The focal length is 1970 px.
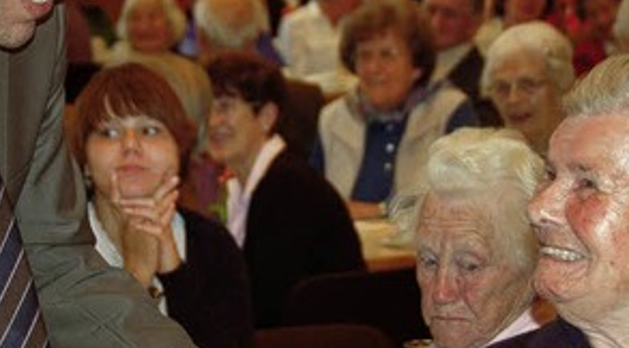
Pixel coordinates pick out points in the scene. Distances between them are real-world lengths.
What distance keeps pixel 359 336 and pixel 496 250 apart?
3.37 ft

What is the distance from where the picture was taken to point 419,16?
808 cm

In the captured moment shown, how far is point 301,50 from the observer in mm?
12670

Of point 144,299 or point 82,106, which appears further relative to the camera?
point 82,106

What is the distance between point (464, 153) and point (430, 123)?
4.21 metres

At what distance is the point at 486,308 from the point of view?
3680 millimetres

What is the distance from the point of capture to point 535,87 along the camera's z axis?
748 centimetres

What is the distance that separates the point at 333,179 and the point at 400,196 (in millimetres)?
4122

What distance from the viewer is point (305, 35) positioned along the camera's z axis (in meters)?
12.7

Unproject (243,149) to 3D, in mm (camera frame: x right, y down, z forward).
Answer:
(-246, -86, 6844)

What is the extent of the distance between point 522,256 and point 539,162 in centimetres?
18

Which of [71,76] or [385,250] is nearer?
[385,250]

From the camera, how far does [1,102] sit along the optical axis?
100 inches

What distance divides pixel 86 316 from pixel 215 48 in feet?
26.3

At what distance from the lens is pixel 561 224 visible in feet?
8.51

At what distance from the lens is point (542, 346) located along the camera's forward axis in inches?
103

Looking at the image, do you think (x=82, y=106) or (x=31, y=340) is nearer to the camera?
(x=31, y=340)

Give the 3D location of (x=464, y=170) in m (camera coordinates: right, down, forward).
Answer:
(0.28, -0.01, 3.66)

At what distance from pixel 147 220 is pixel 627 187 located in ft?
8.18

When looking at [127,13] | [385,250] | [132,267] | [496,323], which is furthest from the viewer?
[127,13]

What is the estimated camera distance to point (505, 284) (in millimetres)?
3698

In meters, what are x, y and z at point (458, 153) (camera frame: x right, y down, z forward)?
(0.27, -0.04, 3.66)

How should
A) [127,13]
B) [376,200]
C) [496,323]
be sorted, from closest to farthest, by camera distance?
[496,323], [376,200], [127,13]
